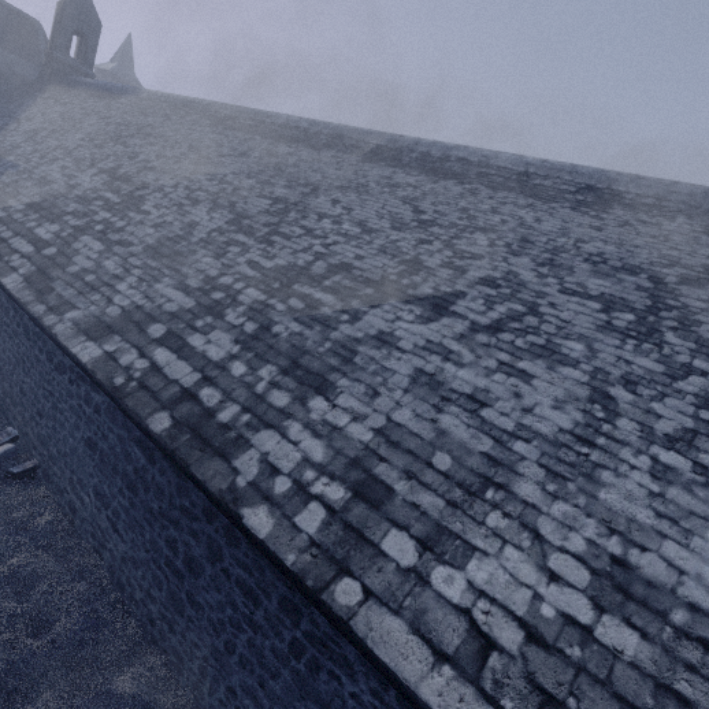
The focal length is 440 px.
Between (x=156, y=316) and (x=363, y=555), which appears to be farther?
(x=156, y=316)

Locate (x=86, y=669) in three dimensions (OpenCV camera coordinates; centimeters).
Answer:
(-311, 368, 500)

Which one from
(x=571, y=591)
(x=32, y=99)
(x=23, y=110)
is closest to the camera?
(x=571, y=591)

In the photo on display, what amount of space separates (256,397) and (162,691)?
12.5ft

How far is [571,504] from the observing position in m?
4.06

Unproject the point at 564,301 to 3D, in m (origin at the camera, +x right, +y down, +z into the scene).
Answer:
(2.98, -0.74, 6.20)

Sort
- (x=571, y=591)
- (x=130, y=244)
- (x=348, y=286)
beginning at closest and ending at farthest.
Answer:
(x=571, y=591) < (x=348, y=286) < (x=130, y=244)

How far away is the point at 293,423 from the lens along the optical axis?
5221 millimetres

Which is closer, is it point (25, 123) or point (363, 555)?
point (363, 555)

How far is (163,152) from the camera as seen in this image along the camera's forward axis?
1322 cm

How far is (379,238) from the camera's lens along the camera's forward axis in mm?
8199

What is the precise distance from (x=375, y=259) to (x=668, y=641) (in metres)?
6.21

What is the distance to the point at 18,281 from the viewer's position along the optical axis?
8579 millimetres

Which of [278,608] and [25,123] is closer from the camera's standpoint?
[278,608]

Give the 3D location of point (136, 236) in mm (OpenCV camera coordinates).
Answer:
(-4609, -2489, 9455)

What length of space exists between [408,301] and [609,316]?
2.74 meters

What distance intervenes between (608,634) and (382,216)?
7.55 metres

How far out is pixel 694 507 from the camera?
389 centimetres

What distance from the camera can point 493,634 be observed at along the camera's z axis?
3.42 metres

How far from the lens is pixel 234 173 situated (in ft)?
37.9

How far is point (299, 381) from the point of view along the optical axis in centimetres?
570

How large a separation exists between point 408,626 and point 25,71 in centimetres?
3343

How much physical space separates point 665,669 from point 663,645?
164mm
